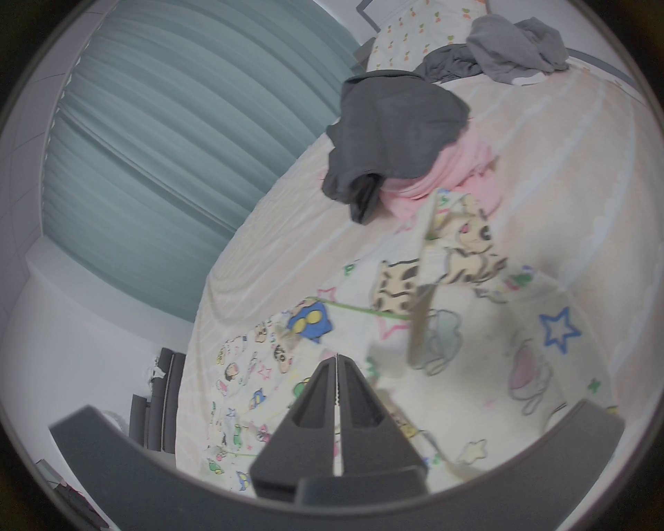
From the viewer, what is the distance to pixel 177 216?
1162 millimetres

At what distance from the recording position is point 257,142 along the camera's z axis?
1.029 m

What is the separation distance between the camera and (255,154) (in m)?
1.076

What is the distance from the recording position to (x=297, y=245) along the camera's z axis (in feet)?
1.178

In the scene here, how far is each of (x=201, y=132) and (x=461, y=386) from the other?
159.0cm

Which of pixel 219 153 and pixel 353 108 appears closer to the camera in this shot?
pixel 353 108

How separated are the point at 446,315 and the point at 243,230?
1.027m

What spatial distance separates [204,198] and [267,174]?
531 mm

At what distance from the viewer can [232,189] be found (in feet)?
3.898

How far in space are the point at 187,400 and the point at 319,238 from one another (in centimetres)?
79.6

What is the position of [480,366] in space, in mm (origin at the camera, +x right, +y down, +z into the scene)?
(102, 68, 90)

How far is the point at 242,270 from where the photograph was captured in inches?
22.33

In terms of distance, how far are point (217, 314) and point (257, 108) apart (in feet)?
4.115

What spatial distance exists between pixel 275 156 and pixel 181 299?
6.232ft

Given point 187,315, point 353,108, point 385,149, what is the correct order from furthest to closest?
point 187,315 > point 353,108 > point 385,149

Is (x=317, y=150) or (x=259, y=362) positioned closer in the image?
(x=259, y=362)

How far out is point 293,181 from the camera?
66.4 centimetres

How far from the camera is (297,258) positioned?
332mm

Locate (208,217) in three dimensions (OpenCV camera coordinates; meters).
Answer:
(-1.010, -0.399, 1.259)

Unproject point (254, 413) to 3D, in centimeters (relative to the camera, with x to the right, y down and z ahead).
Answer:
(-11.3, 21.7, 20.4)

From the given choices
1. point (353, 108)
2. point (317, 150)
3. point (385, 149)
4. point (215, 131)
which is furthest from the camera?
point (215, 131)

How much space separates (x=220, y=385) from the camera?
12.56 inches

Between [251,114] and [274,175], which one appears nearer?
[251,114]
